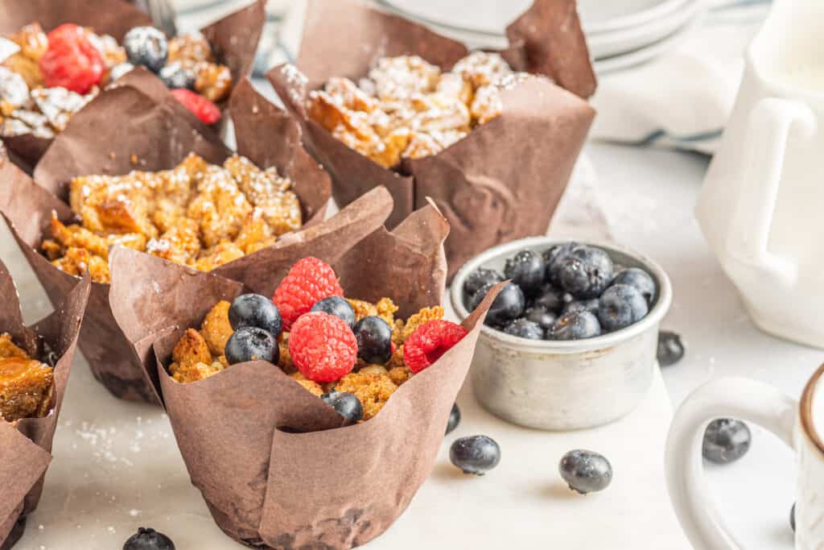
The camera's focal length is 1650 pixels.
I need the width of the bowl of blueberries.
(A) 58 mm
(B) 31 mm
A
I need the width of the metal ramekin.
(A) 54 mm
(B) 76 mm
A
I need the width of the blueberry @ (x=585, y=271). In mm, please.
16 mm
Compute the depth of the metal ramekin in camera coordinates.
(A) 697 mm
(B) 470 mm
(C) 1535 mm
(D) 1034 mm
B
